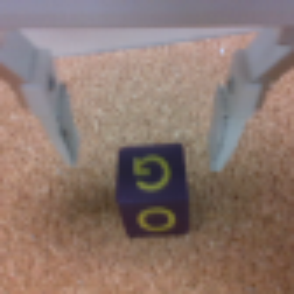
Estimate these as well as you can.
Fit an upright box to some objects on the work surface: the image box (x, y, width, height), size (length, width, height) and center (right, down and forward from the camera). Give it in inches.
- purple letter cube: [116, 144, 73, 94]; [1.4, 1.3, 1.4]; [0.2, 1.0, 7.7] in

